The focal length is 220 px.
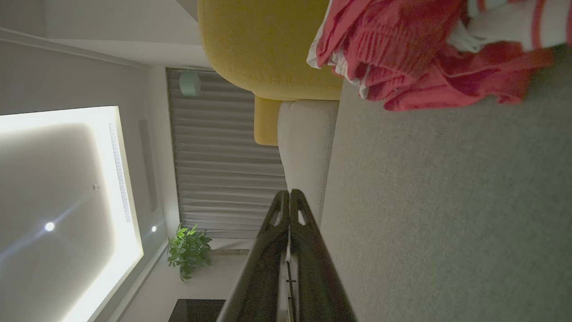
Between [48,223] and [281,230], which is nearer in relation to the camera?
[281,230]

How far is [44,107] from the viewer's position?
187.7cm

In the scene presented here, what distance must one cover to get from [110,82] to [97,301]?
2703 mm

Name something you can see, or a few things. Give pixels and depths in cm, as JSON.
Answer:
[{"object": "garment", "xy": [424, 52], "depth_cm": 11.2}]

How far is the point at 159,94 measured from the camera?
366.6 cm

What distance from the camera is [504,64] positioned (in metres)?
0.100

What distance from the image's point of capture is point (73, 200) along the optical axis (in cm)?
226.8

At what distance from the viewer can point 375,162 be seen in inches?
9.44

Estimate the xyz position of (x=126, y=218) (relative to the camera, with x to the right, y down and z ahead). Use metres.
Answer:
(-2.308, 0.826, 3.148)

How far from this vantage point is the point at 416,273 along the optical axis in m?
0.167

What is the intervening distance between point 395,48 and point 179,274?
13.568 feet

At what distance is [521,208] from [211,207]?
176.41 inches

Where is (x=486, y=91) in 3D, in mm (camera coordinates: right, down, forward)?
(100, -35, 110)

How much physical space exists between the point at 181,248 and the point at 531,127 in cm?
405.5

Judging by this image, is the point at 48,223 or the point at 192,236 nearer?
the point at 48,223

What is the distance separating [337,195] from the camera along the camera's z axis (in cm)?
35.1

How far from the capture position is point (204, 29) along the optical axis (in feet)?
1.652

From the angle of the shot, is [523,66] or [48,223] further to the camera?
[48,223]
